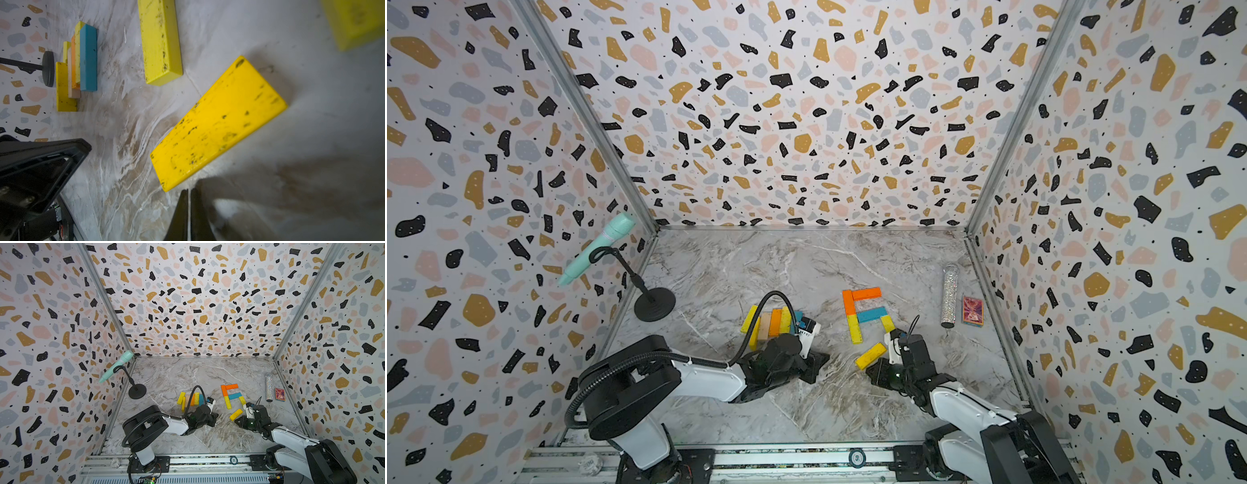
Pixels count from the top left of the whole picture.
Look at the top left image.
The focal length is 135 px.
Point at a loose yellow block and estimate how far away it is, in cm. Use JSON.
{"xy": [219, 123], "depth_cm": 6.9}
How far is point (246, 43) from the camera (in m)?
0.074
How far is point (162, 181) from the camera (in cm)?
9.7
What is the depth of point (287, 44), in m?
0.063
